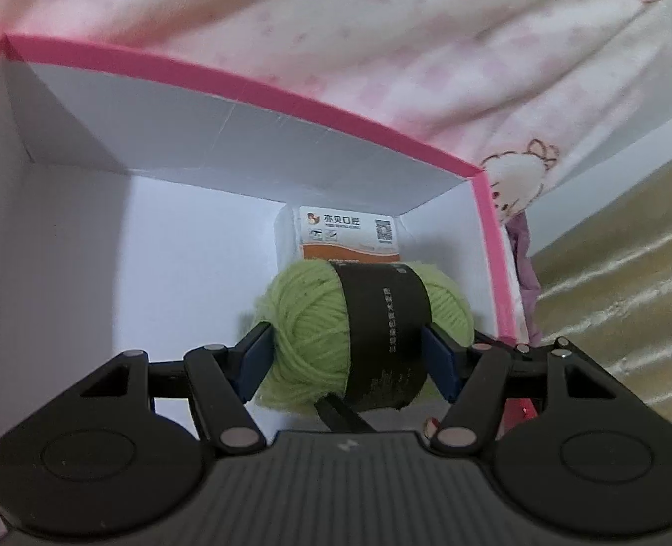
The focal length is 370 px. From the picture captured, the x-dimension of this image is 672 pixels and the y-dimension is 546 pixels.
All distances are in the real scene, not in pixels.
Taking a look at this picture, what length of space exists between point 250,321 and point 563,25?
0.918 ft

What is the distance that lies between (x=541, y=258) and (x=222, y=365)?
2.518ft

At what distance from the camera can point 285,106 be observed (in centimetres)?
15.9

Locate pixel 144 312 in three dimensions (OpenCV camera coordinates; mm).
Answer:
(-112, 24, 196)

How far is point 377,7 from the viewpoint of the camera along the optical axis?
0.151 m

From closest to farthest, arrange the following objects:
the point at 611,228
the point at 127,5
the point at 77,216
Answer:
the point at 127,5, the point at 77,216, the point at 611,228

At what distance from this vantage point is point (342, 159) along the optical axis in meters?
0.206

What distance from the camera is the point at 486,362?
0.305 ft

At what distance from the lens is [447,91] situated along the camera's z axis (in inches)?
7.78

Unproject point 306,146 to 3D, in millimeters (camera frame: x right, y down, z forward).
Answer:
(-17, -68, 192)

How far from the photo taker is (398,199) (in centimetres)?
26.4

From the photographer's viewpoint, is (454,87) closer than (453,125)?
Yes

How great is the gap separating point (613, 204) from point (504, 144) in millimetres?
602

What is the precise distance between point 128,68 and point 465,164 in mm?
196

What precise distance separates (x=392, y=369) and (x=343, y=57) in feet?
0.520

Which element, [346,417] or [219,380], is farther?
[346,417]

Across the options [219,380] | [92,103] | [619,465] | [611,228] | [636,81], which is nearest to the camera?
[619,465]

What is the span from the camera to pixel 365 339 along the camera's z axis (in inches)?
5.68

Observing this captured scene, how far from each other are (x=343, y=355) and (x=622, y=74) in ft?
1.006

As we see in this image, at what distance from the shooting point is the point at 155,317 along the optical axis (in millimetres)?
199

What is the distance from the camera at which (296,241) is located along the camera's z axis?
0.752 feet

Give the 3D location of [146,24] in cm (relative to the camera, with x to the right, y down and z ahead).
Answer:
(-8.7, -11.0, 12.3)
